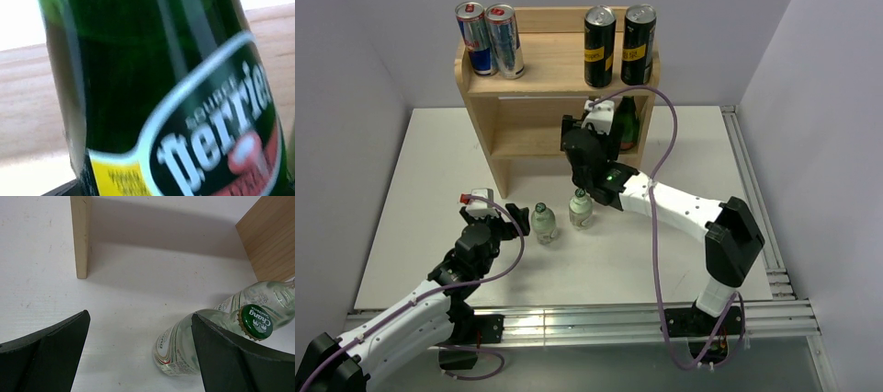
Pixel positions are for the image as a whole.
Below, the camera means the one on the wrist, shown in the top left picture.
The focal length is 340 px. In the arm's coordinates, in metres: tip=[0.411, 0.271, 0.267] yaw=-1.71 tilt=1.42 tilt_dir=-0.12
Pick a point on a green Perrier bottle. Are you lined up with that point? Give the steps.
Green Perrier bottle: at (170, 71)
Spot straight below the gripper: (181, 188)
Offset right in the picture ≈ 0.009 m (measured parallel to the ground, though from here the point appears left of the landing spot)
Offset up in the picture ≈ -0.002 m
Picture right, in the arm's axes = (cos(yaw), sin(yaw)) = (cos(-1.71), sin(-1.71)) = (-0.139, -0.990)
Picture up, in the arm's axes = (-sin(yaw), cos(yaw)) = (0.990, -0.139)
Move = offset right * picture right + offset up * picture up = 0.009 * (-0.139, -0.990) + (-0.002) * (0.990, -0.139) = (-0.003, -0.009) m
New position = tip + move = (0.411, 0.271) + (-0.003, -0.009) = (0.408, 0.262) m
Length of the move = sqrt((-0.003)^2 + (-0.009)^2) = 0.009 m
Lined up (within 0.02 m)? 0.009 < 0.02, so yes
